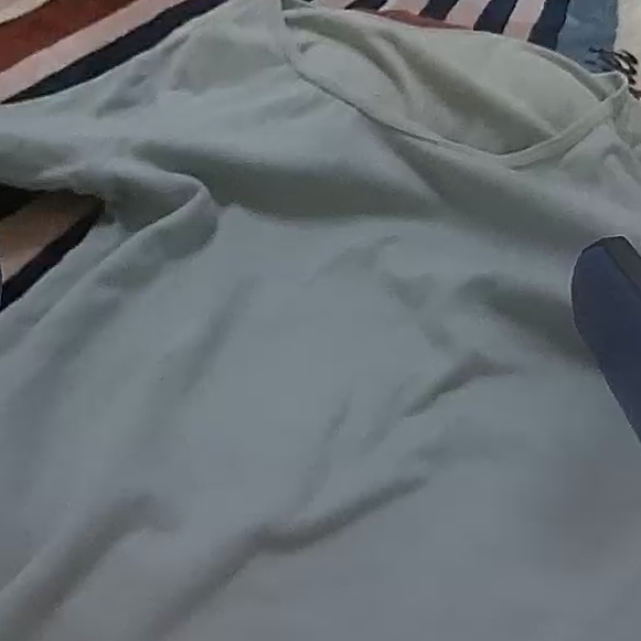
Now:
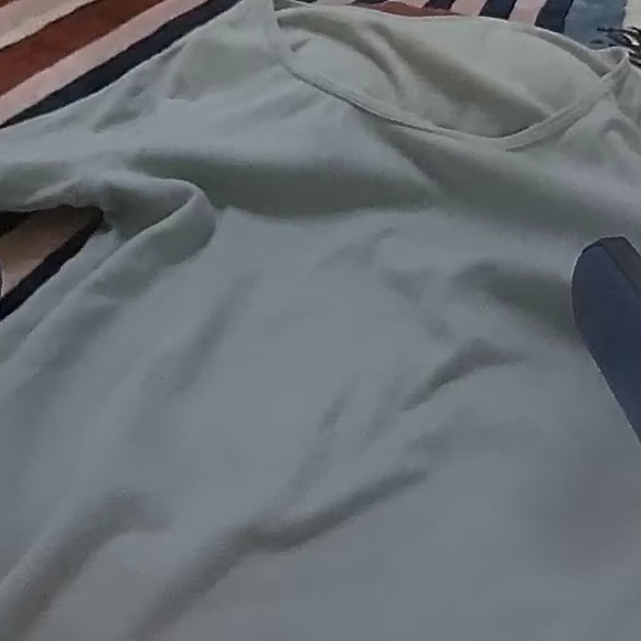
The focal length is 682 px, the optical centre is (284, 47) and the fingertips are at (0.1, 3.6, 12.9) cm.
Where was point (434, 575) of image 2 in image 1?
[435, 578]
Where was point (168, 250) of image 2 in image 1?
[172, 246]
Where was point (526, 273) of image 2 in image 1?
[524, 288]
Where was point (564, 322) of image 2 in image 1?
[560, 334]
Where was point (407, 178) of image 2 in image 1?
[410, 187]
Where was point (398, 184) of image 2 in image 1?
[401, 193]
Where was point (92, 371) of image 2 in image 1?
[95, 368]
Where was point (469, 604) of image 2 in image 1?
[469, 606]
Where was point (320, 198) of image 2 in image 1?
[324, 201]
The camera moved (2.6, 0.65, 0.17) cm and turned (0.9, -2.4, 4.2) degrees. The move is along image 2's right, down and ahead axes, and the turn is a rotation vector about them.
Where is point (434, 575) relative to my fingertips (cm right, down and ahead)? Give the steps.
Same point in image 1: (435, 578)
Lens distortion: too large to triangulate
Depth ≈ 18.8 cm
Right of the camera ≈ 5.5 cm
Down from the camera ≈ 19.2 cm
Offset = (right, down, depth) - fingertips = (5.5, 19.2, 18.8) - (0.1, 3.6, 12.9) = (5.4, 15.6, 5.9) cm
Is that point where the fingertips would close? no
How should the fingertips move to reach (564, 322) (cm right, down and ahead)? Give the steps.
Same point in image 1: (560, 334)
Lens distortion: too large to triangulate
Depth ≈ 30.2 cm
Right of the camera ≈ 14.1 cm
Down from the camera ≈ 13.8 cm
Offset = (right, down, depth) - fingertips = (14.1, 13.8, 30.2) - (0.1, 3.6, 12.9) = (14.0, 10.2, 17.3) cm
Is that point where the fingertips would close? no
